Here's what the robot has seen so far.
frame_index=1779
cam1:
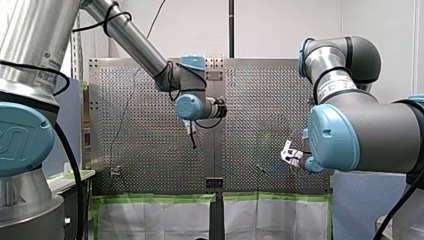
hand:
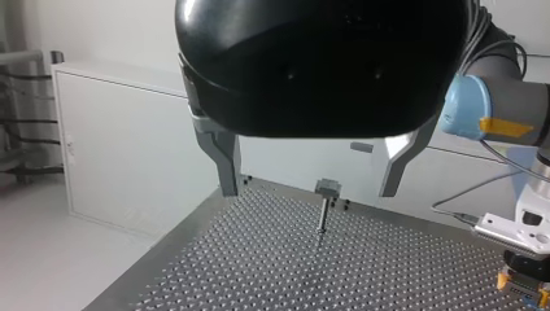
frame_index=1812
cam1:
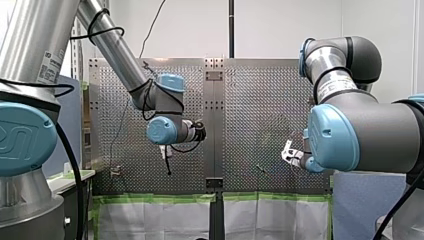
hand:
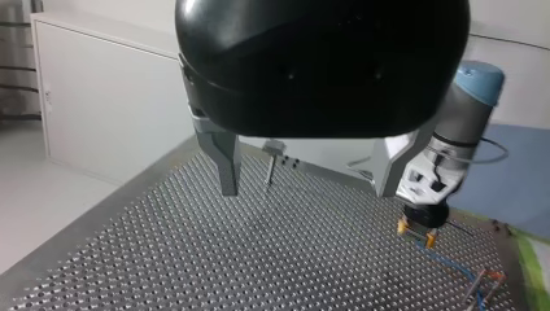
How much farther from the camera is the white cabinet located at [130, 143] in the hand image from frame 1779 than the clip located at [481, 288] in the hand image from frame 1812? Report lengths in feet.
2.9 ft
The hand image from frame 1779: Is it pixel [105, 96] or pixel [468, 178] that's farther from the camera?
pixel [105, 96]
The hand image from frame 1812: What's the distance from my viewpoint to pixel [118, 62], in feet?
5.2 ft
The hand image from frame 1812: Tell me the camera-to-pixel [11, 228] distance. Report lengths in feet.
5.2 ft
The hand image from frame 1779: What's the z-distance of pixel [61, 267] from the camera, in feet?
5.3 ft
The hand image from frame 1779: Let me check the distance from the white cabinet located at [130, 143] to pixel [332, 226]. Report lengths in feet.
3.7 ft
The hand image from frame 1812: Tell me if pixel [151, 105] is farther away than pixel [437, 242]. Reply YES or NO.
YES
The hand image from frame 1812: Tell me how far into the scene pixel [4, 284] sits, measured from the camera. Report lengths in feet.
1.8 ft
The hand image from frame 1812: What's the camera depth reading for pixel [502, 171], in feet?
3.7 ft
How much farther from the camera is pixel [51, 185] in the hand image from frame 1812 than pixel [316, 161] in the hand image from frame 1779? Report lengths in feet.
1.5 ft
